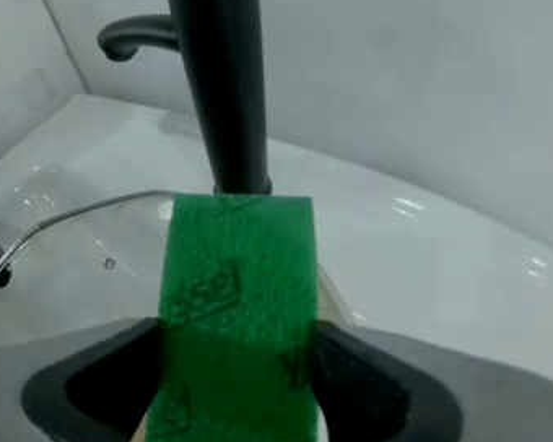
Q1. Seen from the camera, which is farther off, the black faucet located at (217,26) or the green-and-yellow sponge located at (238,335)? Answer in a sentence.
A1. The green-and-yellow sponge sits farther back.

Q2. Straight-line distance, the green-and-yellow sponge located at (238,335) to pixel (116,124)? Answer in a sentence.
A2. That's roughly 0.282 meters.

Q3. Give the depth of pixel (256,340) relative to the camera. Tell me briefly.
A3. 0.105 meters.

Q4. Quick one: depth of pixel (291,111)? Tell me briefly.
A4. About 0.203 meters.

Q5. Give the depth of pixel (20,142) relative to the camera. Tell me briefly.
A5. Approximately 0.261 meters.

